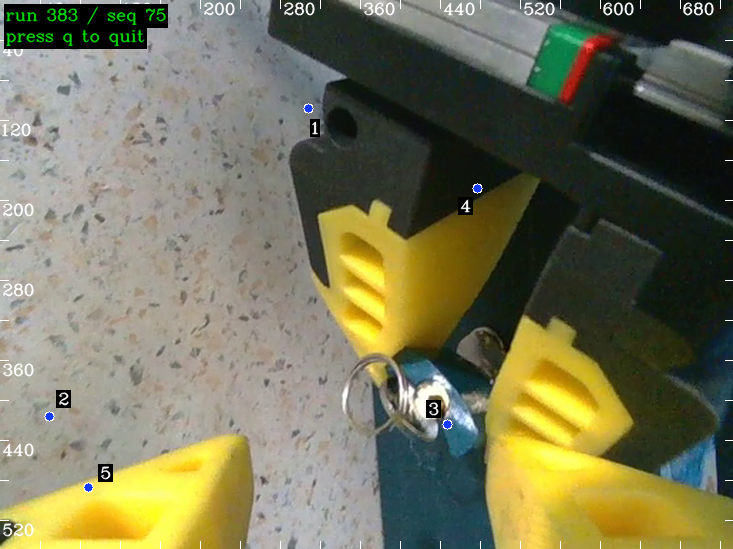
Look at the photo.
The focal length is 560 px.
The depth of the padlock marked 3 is 115 millimeters.
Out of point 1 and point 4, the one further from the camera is point 1.
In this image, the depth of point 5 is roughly 73 millimeters.
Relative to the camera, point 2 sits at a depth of 111 millimeters.
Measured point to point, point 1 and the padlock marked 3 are 100 millimeters apart.
